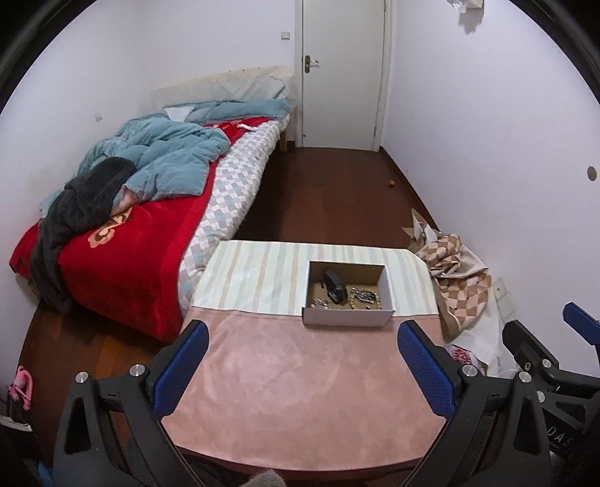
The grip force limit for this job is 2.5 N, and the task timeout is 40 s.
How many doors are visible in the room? There is one door visible.
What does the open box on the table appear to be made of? Cardboard or paperboard.
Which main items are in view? A bed with blankets, a door, a covered table, an open box holding small items, and black gripper jaws with blue pads are in view.
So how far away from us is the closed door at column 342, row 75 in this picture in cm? approximately 170.6 centimetres
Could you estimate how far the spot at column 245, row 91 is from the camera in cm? approximately 173.3 centimetres
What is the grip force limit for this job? The grip force limit for this job is 2.5 N.
